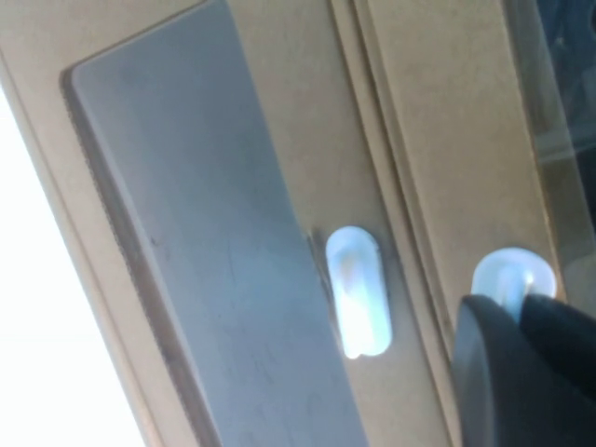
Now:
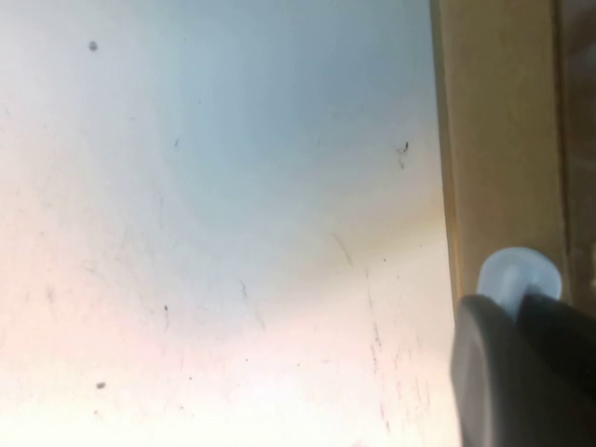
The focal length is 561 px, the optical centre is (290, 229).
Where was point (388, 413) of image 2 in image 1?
out of view
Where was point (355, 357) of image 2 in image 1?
out of view
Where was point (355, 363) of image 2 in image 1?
out of view
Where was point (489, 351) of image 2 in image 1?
on the gripper
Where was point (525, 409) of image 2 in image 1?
on the gripper
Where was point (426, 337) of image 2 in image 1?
out of view
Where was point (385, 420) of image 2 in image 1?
out of view
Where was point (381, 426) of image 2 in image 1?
out of view
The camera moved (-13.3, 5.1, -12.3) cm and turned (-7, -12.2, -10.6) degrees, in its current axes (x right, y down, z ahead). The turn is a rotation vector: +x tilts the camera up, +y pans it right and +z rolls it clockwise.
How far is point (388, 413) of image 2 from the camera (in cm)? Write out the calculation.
Same point in image 1: out of view, so can't triangulate
Estimated depth ≈ 33.6 cm
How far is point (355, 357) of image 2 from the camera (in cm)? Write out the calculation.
Same point in image 1: out of view, so can't triangulate
Estimated depth ≈ 31.4 cm
